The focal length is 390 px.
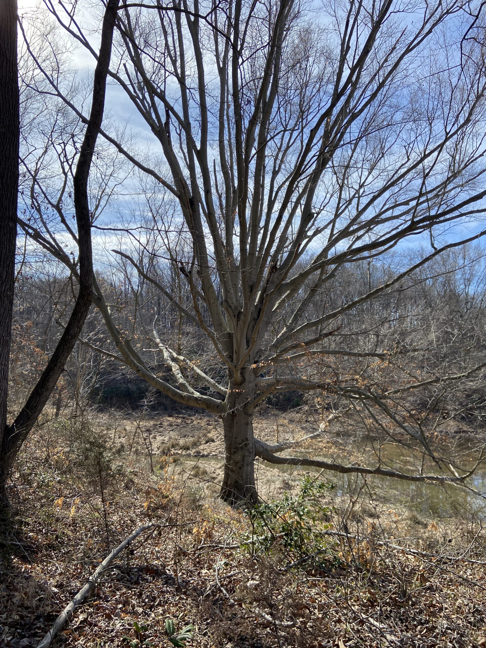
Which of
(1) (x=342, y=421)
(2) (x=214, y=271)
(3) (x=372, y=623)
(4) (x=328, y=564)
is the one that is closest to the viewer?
(3) (x=372, y=623)

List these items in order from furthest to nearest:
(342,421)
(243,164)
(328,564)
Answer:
(342,421) > (243,164) > (328,564)

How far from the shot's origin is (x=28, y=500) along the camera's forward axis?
16.5ft

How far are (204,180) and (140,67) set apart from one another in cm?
214

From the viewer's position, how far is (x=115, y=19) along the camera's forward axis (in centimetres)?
449

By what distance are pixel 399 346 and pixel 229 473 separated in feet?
14.2

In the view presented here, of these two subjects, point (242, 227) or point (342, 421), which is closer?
point (242, 227)

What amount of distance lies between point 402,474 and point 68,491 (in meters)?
5.53

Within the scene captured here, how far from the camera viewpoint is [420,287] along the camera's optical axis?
25484 mm

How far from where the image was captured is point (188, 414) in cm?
2250

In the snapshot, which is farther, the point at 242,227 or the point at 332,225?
the point at 332,225

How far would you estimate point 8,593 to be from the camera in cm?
322

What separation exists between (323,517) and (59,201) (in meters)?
6.44

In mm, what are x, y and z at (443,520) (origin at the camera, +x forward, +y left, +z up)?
(9672, -4932, -4832)

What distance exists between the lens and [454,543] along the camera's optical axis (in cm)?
529

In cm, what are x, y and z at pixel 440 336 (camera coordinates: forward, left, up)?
(1630, -815, -50)

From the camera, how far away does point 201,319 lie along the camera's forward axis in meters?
5.72

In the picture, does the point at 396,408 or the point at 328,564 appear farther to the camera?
the point at 396,408

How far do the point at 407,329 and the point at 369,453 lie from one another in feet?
14.6

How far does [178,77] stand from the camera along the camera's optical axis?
629 cm

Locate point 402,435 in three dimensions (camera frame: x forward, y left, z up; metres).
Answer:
(10.10, -4.10, -2.86)

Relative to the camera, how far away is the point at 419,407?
15102mm

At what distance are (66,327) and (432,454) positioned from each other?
5265 mm
